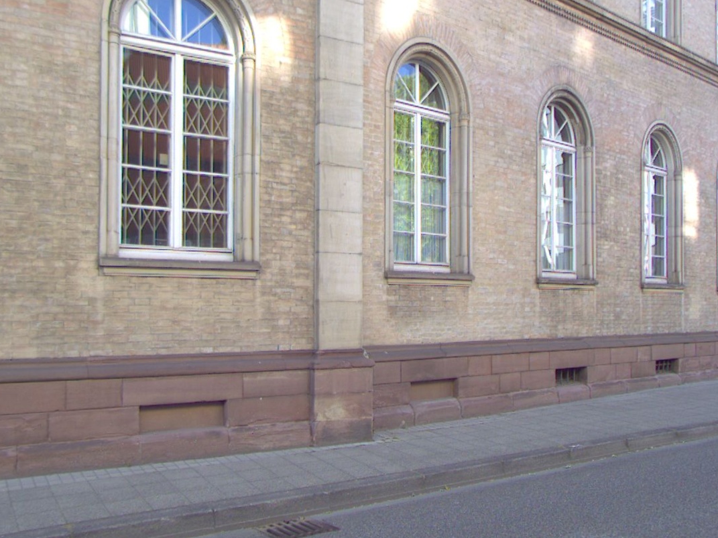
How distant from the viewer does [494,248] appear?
9.24 m

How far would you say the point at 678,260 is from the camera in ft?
42.0

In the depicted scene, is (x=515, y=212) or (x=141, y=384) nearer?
(x=141, y=384)

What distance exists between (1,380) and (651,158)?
470 inches

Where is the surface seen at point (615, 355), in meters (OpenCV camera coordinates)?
(4.20, 1.38, 11.09)

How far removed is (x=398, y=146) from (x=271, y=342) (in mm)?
3407

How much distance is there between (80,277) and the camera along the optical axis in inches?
226

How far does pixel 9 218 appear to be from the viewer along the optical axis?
215 inches

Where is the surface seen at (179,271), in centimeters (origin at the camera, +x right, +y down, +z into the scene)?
(-171, 2, 619)

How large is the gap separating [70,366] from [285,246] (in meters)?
2.38

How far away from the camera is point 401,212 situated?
8.64 meters

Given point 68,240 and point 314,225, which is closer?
point 68,240

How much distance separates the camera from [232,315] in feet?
21.2

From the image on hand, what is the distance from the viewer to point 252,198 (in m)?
6.60

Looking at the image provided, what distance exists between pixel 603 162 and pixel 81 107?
8.42 meters

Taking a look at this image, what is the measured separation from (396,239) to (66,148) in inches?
168

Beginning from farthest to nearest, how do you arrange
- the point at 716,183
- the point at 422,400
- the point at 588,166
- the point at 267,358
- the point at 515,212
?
the point at 716,183, the point at 588,166, the point at 515,212, the point at 422,400, the point at 267,358

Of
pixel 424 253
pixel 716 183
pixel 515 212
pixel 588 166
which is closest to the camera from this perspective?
pixel 424 253

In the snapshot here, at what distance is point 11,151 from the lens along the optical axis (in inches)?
216

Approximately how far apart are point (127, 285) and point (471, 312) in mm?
4723

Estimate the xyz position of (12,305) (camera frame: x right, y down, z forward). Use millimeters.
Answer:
(-2952, 296, 5462)

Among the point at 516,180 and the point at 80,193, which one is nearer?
the point at 80,193

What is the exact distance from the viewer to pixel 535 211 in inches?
390
